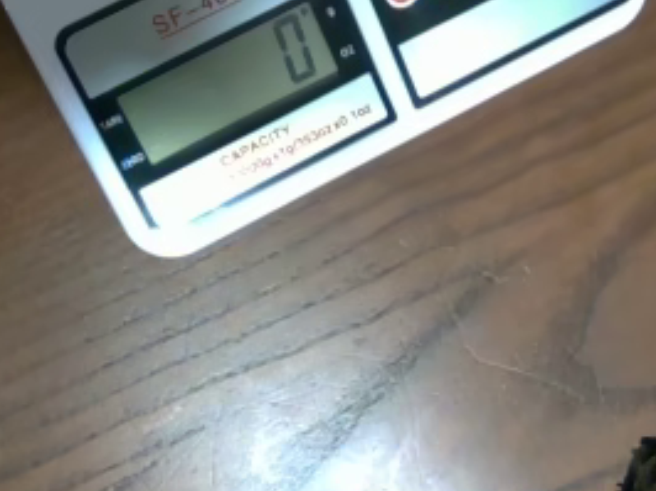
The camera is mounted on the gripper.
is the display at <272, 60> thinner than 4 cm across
Yes
